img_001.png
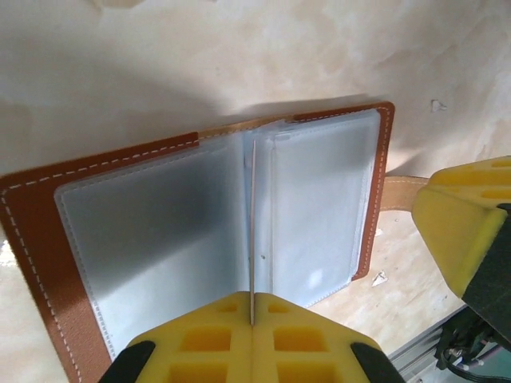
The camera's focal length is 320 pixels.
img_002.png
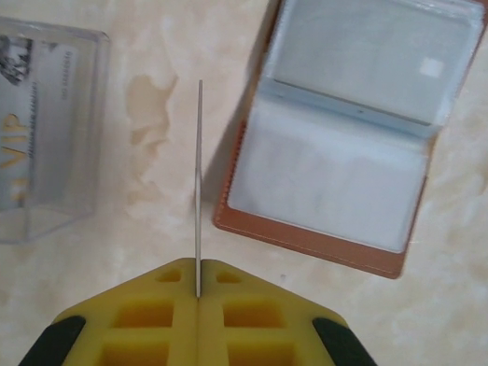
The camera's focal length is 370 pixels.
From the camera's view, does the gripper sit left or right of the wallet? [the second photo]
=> left
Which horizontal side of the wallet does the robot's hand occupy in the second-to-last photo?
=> right
